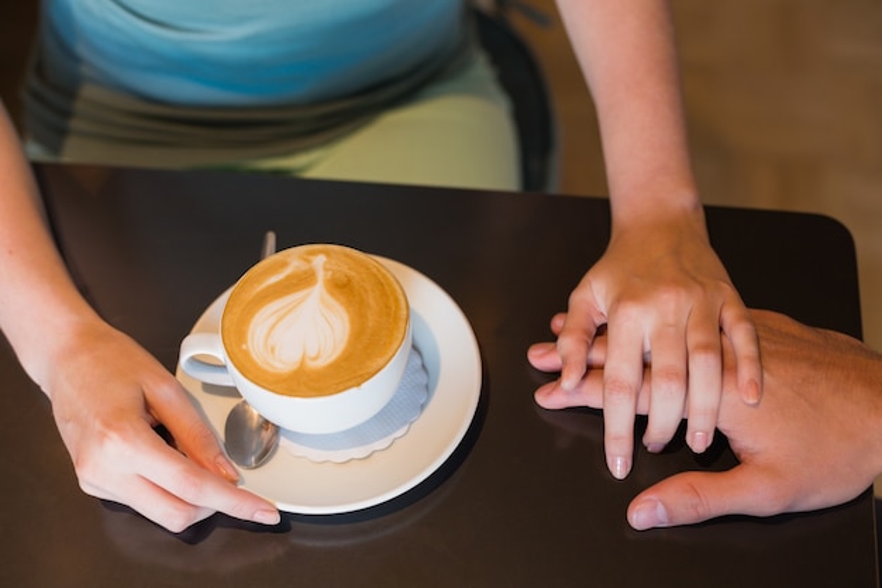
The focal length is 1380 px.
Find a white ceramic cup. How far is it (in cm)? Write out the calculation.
Position in the image: (296, 406)
Opposite edges: (181, 358), (395, 387)
Span in pixels = √((395 - 181)² + (387 - 358)²) = 216 px
Actual span ≈ 10.6 cm
Depth = focal length · actual span / span in pixels = 1380 · 10.6 / 216 = 67.7 cm
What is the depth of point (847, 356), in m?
0.727
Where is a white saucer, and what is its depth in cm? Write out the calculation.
Position in the image: (407, 450)
Opposite edges: (244, 487), (478, 351)
Span in pixels = √((478 - 244)² + (487 - 351)²) = 271 px
Actual span ≈ 13.7 cm
Depth = focal length · actual span / span in pixels = 1380 · 13.7 / 271 = 69.8 cm
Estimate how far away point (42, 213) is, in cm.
79.0
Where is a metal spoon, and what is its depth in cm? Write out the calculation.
Position in the image: (247, 420)
Opposite edges: (247, 468), (269, 231)
Span in pixels = √((269 - 247)² + (468 - 231)²) = 238 px
Actual span ≈ 12.1 cm
Depth = focal length · actual span / span in pixels = 1380 · 12.1 / 238 = 70.2 cm
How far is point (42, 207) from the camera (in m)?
0.795
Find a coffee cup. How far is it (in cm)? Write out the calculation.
Position in the image: (310, 337)
Opposite edges: (181, 363), (409, 320)
Span in pixels = √((409 - 181)² + (363 - 320)²) = 232 px
Actual span ≈ 11.5 cm
Depth = focal length · actual span / span in pixels = 1380 · 11.5 / 232 = 68.4 cm
